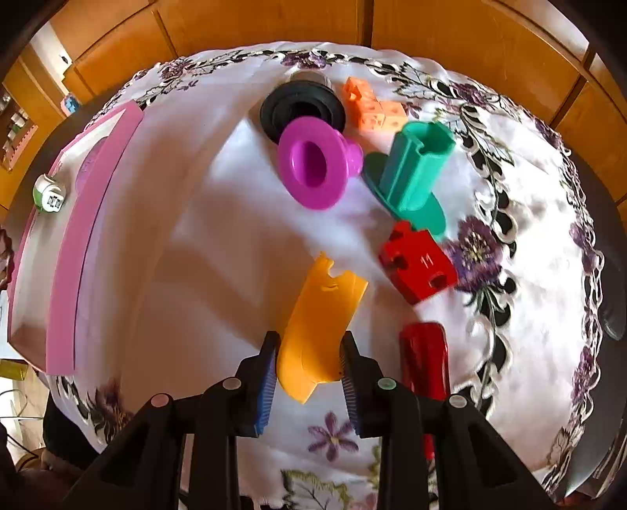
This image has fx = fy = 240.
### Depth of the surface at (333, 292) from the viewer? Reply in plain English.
4.3 in from the camera.

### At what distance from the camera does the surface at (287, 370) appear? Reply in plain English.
Approximately 4.1 in.

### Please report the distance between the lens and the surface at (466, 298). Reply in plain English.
Close to 4.9 in.

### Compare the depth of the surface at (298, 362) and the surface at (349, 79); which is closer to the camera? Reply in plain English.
the surface at (298, 362)

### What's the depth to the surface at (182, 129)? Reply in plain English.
Roughly 7.1 in.

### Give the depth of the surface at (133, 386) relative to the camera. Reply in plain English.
4.6 in.

